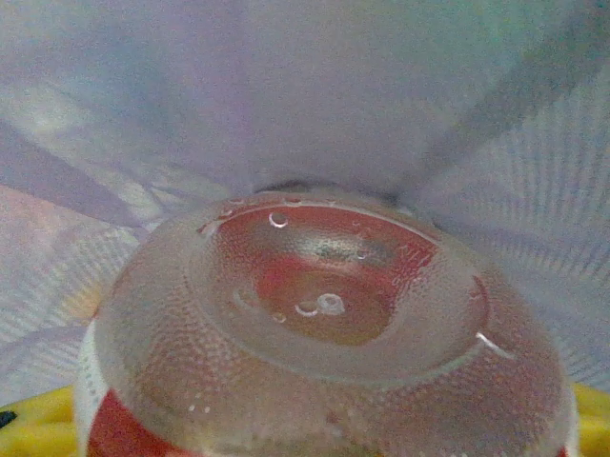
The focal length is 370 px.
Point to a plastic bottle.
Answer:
(324,325)

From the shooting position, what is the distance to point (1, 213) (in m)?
0.241

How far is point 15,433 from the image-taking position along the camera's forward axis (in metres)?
0.058
